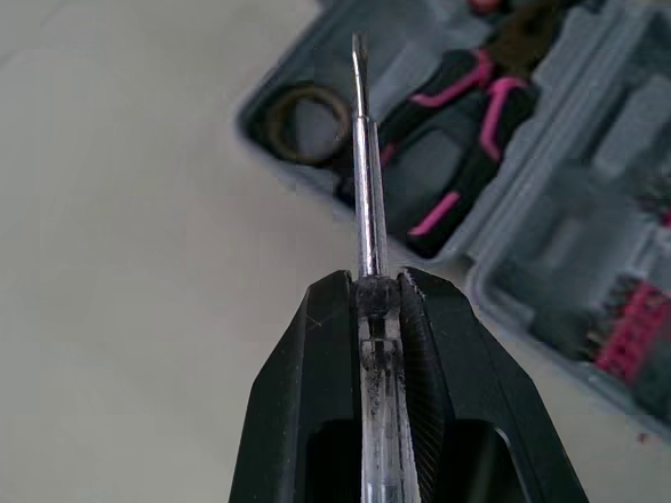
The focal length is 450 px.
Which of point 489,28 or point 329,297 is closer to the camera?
point 329,297

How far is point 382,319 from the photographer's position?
0.309 ft

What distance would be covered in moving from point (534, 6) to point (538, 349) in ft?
0.575

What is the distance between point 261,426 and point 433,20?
234 mm

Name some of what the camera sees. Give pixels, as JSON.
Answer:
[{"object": "clear-handled slim metal screwdriver", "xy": [364, 182]}]

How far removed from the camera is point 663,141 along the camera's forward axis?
232 millimetres

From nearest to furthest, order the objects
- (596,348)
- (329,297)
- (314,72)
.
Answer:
(329,297) < (596,348) < (314,72)

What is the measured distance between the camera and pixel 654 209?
222mm

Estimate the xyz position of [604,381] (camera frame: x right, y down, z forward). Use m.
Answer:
(0.115, 0.056, 0.193)

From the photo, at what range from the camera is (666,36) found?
242 millimetres

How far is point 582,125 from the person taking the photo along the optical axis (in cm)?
22.7

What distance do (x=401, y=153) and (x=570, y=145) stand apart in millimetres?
86

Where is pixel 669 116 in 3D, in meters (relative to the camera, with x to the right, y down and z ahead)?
(0.176, -0.071, 0.236)

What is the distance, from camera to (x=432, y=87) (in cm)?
22.0

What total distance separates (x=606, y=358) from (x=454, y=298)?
0.523 ft

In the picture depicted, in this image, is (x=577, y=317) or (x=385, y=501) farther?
(x=577, y=317)

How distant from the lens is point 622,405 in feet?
0.621

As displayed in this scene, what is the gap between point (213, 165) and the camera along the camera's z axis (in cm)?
22.6
